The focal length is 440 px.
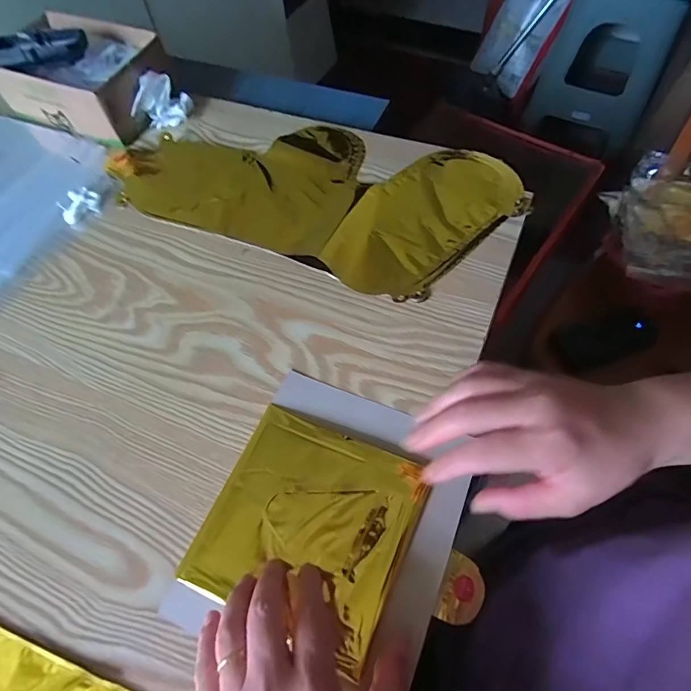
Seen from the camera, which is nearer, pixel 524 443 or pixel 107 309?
pixel 524 443

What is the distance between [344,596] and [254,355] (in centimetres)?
20.0

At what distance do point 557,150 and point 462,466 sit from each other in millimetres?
858

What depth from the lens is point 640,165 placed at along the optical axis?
0.803 metres

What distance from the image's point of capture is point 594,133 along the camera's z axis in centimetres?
171.1

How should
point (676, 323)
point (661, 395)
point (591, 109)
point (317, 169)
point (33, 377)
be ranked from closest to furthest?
point (661, 395) < point (33, 377) < point (317, 169) < point (676, 323) < point (591, 109)

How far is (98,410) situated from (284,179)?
301 millimetres

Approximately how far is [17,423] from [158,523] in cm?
16.0

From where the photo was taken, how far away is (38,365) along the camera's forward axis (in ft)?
1.307

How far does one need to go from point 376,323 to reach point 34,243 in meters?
0.383

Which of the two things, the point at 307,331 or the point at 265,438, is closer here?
the point at 265,438

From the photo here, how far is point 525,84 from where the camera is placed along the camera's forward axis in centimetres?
178.3

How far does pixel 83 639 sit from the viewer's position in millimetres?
291

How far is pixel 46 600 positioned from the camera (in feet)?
0.998

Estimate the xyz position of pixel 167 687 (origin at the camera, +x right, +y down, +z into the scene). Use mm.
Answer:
(-110, 212, 275)

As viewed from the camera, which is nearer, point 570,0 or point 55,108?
point 55,108

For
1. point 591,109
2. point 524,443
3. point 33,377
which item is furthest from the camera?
point 591,109

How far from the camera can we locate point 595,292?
2.583 feet

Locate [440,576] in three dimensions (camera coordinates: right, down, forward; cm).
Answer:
(6.4, 15.5, 29.9)

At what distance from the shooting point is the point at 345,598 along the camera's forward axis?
0.290 meters

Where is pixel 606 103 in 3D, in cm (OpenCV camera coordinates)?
(94.0, -87.2, 160.0)

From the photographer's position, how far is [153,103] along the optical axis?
21.43 inches

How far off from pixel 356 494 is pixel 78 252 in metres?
0.385
